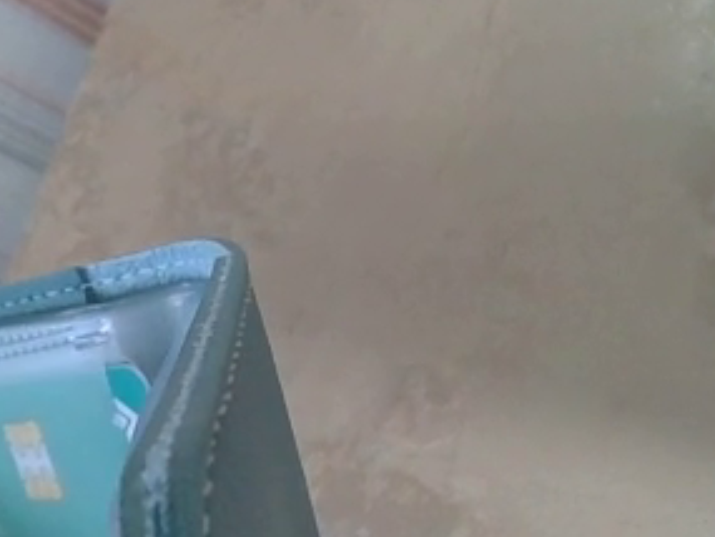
**Question:** Work out how much farther the surface at x=410, y=309 lies from the camera than the thin teal-green plastic credit card seen at x=28, y=498 does. Report lengths in centimeters. Digits only.
**Answer:** 27.3

**Question:** Which is nearer to us in this shot, the surface at x=6, y=244 or the surface at x=327, y=21?
**Answer:** surface at x=327, y=21

**Question:** How much larger is the depth of the surface at x=713, y=259 than that of the surface at x=46, y=483? Report lengths in centimeters. Digits only.
**Answer:** 19.5

**Question:** The surface at x=51, y=94 — depth? Report lengths in centimeters. Digits only.
**Answer:** 74.5

